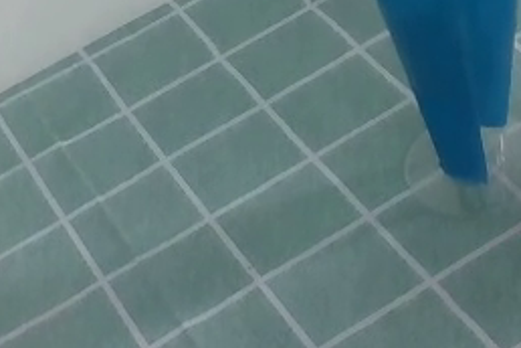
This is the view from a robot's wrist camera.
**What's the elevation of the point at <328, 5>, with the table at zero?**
~0 millimetres

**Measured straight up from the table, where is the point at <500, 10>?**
~89 millimetres

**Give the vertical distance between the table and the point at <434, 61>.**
~74 millimetres

